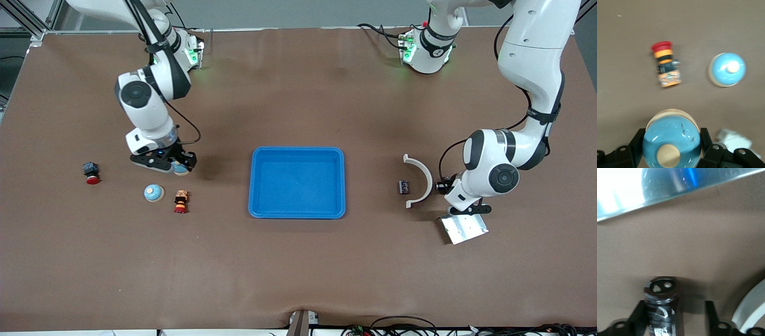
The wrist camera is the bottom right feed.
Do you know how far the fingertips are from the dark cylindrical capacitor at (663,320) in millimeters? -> 32 mm
